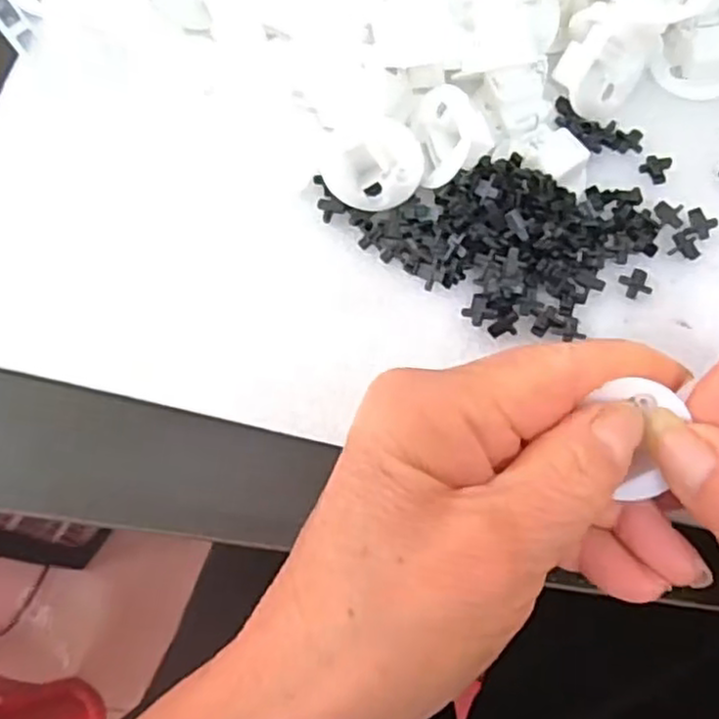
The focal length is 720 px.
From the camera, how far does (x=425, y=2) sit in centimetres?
24.5

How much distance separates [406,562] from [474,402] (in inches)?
1.54

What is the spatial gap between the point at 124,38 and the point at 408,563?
22.5cm

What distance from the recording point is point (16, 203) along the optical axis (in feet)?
0.880

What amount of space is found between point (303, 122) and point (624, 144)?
113 millimetres

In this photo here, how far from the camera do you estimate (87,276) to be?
10.32 inches

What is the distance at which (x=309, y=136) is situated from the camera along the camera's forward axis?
250 millimetres

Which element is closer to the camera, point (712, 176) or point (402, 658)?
point (402, 658)

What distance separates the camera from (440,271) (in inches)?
9.35

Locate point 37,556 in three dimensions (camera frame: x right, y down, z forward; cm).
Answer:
(-36.2, 22.2, 85.0)

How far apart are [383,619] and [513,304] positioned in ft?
0.387

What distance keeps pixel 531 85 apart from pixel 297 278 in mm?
105

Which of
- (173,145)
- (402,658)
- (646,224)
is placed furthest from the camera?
(173,145)

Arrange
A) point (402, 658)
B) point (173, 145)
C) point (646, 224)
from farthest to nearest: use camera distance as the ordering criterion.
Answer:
point (173, 145), point (646, 224), point (402, 658)

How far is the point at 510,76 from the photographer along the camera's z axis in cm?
24.6

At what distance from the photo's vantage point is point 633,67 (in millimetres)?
248

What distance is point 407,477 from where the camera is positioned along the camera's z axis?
0.518 ft

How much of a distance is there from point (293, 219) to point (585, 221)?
0.325ft

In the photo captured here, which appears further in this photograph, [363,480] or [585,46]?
[585,46]

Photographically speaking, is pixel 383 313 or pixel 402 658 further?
pixel 383 313

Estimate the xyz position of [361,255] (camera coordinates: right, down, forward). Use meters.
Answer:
(0.001, -0.035, 0.246)

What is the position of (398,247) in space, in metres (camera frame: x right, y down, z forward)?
(0.013, -0.038, 0.244)

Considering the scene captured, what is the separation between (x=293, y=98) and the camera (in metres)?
0.251
